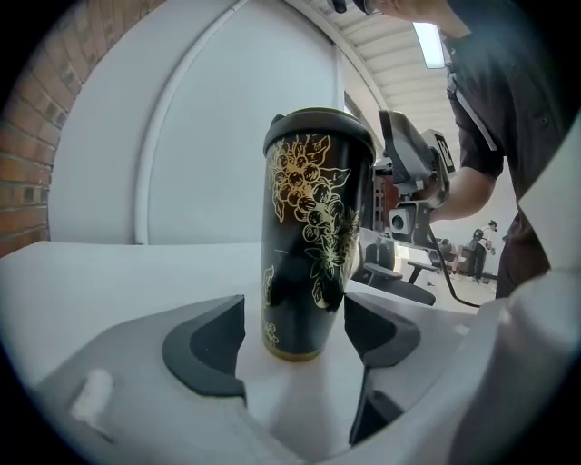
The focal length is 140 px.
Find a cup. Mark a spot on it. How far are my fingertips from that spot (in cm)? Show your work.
Where the fingertips would meet: pixel (302, 292), depth ≈ 11.0 cm
Cup: pixel (312, 264), depth ≈ 6.8 cm
Forward = object depth − fingertip depth = 6.8 − 11.0 = -4.2 cm
Right of the fingertips ≈ 0.2 cm
Down from the fingertips ≈ -3.6 cm
Total distance = √(forward² + right² + down²) = √((-4.2)² + 0.2² + (-3.6)²) = 5.5 cm
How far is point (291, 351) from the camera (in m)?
0.081
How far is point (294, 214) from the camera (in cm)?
6.9
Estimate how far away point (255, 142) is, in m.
0.501
